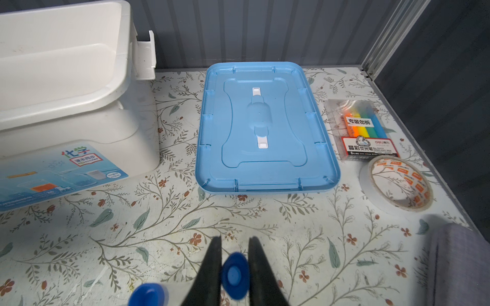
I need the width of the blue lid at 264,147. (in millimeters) 250
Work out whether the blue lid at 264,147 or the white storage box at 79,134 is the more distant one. blue lid
